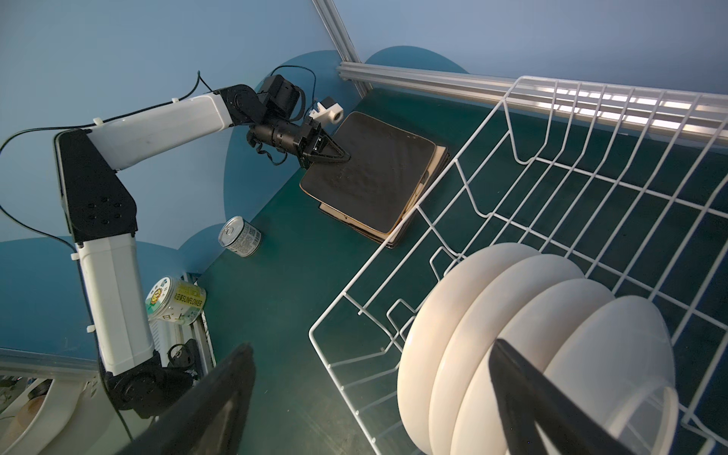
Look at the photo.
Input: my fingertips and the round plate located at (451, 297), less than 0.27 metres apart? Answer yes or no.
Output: Yes
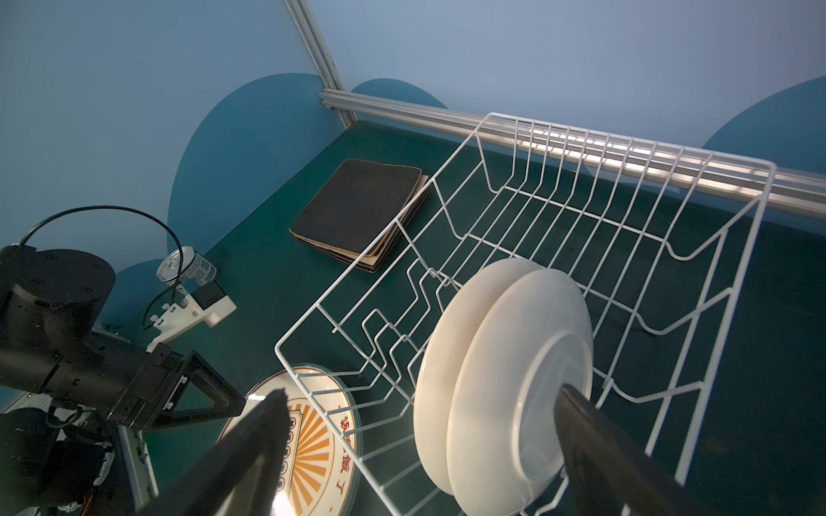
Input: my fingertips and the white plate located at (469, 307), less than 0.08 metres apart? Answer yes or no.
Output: No
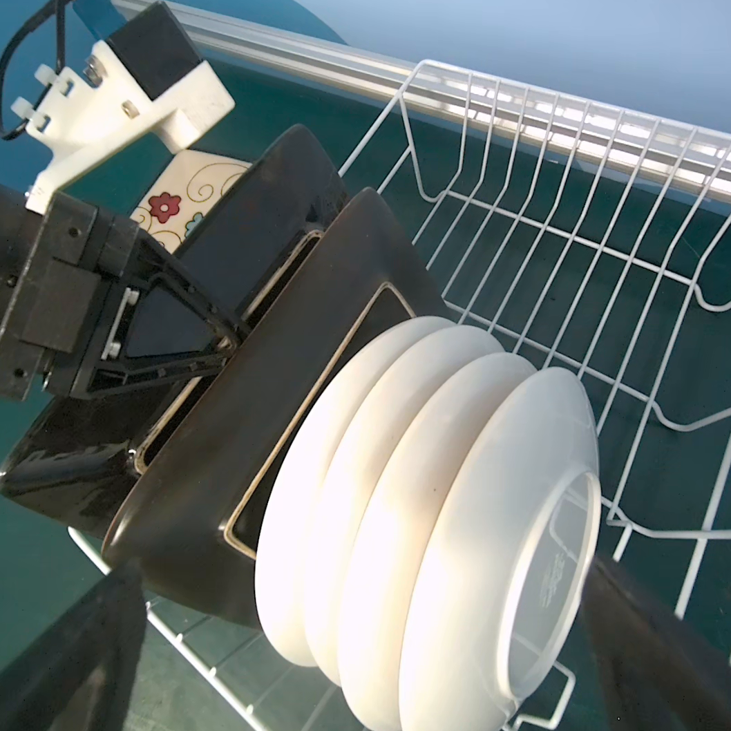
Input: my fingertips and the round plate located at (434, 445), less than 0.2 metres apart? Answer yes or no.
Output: Yes
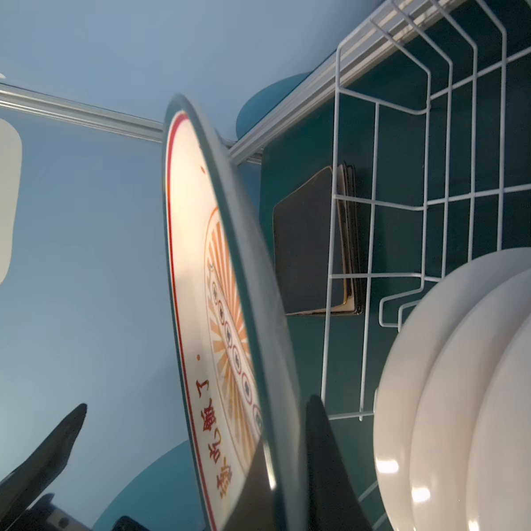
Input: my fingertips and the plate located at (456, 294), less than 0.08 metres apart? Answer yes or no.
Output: No
